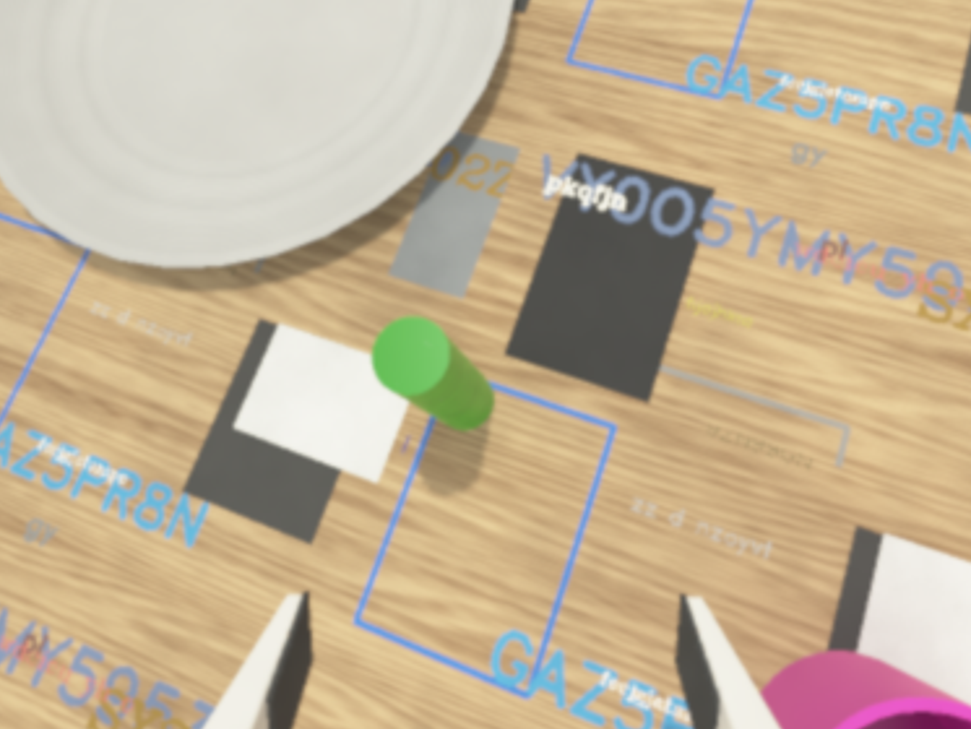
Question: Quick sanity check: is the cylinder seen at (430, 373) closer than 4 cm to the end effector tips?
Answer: Nope

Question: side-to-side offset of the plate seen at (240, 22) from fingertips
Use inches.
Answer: 4.9 in left

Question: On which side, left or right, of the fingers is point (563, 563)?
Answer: Right

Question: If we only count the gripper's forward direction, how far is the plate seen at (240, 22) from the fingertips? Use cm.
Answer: Around 27.5 cm

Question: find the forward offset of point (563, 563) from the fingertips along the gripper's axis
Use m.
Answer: Around 0.123 m

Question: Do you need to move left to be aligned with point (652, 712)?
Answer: Nope

